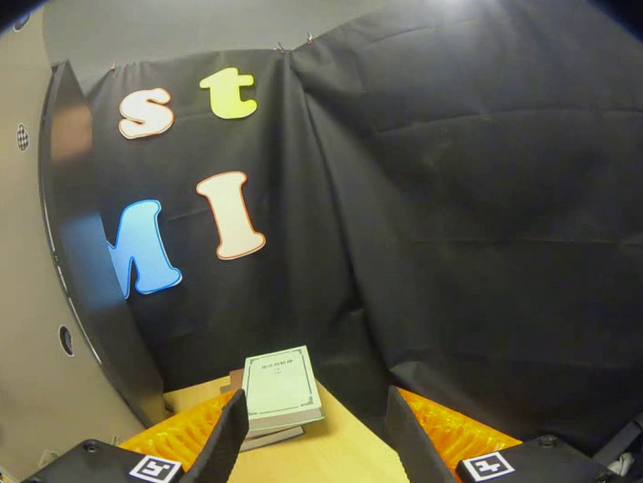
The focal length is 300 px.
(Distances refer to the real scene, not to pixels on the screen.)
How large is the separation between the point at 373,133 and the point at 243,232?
51.4 centimetres

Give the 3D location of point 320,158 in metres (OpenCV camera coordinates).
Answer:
(-0.002, -0.301, 0.889)

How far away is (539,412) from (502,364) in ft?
0.782

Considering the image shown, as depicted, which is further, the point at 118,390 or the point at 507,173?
the point at 507,173

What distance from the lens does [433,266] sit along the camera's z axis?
708mm

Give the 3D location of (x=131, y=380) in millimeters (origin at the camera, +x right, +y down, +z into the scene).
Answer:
(-334, 265, 368)

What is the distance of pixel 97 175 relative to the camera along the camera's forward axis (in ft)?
2.161

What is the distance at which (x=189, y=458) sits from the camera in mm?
65

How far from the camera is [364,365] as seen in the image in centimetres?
90.4

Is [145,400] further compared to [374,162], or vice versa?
[374,162]

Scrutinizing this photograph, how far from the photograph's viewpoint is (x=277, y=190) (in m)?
0.929

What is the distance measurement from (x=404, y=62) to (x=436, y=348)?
0.924 m

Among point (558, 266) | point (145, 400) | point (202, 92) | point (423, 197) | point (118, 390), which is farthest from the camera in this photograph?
point (202, 92)

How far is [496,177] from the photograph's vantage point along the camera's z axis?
0.553m

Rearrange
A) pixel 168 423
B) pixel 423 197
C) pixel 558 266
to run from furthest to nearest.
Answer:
1. pixel 423 197
2. pixel 558 266
3. pixel 168 423

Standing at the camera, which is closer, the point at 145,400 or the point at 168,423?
the point at 168,423

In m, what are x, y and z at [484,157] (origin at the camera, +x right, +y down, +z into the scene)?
(0.371, -0.229, 0.564)

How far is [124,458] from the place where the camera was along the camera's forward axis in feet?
0.164

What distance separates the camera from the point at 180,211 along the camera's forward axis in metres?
0.795

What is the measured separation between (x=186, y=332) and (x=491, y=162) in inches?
38.60

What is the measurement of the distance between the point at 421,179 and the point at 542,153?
12.75 inches

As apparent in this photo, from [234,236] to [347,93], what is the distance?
0.620 metres

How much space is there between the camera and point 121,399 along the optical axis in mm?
308
